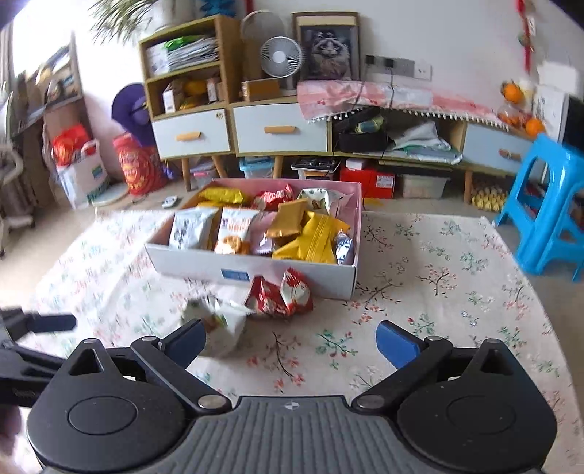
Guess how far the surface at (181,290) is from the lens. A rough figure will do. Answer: 304 millimeters
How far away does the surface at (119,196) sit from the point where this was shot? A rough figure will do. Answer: 1299 millimeters
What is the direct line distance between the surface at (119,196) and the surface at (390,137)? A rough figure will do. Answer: 1426 millimeters
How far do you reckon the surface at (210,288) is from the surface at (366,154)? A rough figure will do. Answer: 870 millimeters
